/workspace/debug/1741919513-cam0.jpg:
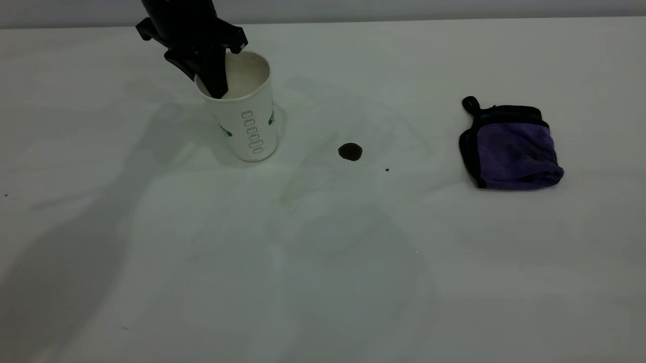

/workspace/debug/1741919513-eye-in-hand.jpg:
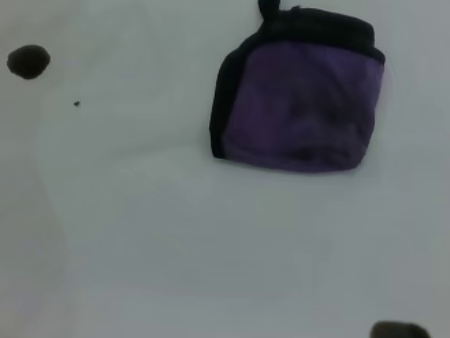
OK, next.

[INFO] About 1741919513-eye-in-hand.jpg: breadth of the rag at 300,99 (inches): 4
